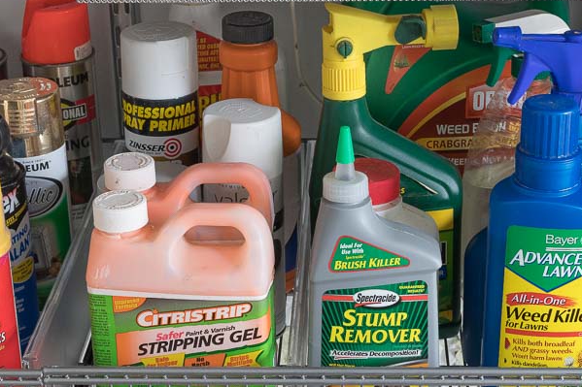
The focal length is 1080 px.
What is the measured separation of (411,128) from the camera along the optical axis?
45.1 inches

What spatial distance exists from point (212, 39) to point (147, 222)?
13.9 inches

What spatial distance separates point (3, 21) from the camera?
1233 millimetres

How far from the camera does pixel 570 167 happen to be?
2.78 ft

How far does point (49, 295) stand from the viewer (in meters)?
1.03

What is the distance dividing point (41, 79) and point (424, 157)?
0.37 meters

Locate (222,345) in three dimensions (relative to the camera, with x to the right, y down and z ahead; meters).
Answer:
(-0.05, 0.12, 0.86)

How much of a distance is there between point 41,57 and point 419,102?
0.39m

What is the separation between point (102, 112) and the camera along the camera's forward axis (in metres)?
1.27

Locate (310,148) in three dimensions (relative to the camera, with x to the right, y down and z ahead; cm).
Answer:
(2, -5, 123)

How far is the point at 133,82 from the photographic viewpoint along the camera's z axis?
1027 millimetres

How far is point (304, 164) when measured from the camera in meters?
1.19

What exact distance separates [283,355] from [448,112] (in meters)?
0.31

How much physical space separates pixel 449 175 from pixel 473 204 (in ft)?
0.17

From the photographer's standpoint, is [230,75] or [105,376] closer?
[105,376]

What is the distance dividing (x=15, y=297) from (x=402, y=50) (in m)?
0.46

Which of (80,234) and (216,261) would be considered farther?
(80,234)

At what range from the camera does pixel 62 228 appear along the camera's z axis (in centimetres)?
105

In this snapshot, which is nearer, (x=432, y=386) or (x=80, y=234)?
(x=432, y=386)

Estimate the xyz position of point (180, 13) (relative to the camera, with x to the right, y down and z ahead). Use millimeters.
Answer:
(-118, -193, 1148)

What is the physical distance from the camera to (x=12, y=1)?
1.22 m
